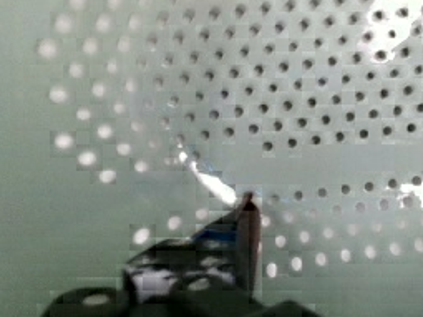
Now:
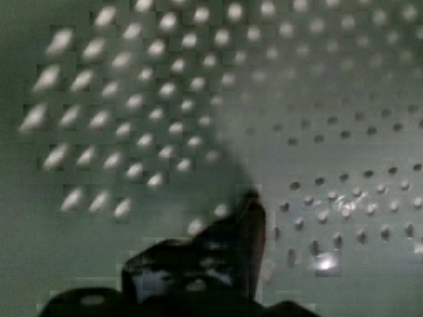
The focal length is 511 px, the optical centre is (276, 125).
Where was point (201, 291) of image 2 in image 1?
on the gripper
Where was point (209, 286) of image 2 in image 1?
on the gripper
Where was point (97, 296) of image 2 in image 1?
on the gripper
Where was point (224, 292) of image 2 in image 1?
on the gripper
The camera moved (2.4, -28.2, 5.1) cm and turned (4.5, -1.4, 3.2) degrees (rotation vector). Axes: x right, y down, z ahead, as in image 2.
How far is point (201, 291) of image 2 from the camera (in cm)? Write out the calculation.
Match in image 1: it moves with the camera, so can't triangulate
Estimated depth ≈ 10.0 cm
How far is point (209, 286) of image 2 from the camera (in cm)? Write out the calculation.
Match in image 1: it moves with the camera, so can't triangulate
Estimated depth ≈ 10.2 cm
